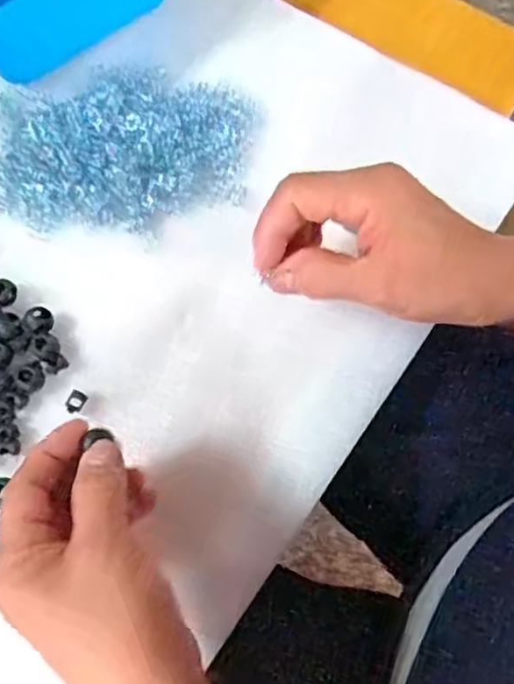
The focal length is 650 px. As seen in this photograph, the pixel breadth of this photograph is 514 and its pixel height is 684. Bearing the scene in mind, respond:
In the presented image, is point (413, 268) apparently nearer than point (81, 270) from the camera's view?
Yes

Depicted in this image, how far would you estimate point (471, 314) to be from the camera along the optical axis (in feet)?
1.015

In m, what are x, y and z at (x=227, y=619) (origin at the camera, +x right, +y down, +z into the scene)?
(-0.015, 0.139, 0.312)

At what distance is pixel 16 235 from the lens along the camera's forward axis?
1.248ft

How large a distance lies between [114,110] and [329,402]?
0.211 m

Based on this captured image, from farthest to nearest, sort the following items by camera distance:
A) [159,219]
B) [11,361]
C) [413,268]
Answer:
[159,219] > [11,361] > [413,268]

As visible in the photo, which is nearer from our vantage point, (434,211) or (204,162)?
(434,211)

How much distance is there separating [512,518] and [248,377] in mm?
159

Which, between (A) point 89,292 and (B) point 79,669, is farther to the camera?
(A) point 89,292

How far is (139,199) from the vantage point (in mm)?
381

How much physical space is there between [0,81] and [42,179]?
3.27 inches

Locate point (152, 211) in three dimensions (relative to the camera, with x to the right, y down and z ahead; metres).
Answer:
(-0.061, -0.075, 0.382)

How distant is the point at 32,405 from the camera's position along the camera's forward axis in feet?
1.138

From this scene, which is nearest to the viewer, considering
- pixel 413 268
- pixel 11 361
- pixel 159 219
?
pixel 413 268

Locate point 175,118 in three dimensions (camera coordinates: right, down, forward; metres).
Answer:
(-0.048, -0.131, 0.393)

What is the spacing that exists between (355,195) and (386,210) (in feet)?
0.051

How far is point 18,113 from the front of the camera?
1.322 ft

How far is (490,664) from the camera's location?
30.9 centimetres

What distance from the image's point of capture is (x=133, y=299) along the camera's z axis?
0.372 metres

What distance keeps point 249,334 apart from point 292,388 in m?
0.039

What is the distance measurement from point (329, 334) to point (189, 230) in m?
0.102

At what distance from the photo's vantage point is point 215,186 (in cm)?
39.0

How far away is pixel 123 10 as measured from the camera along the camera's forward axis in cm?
42.3
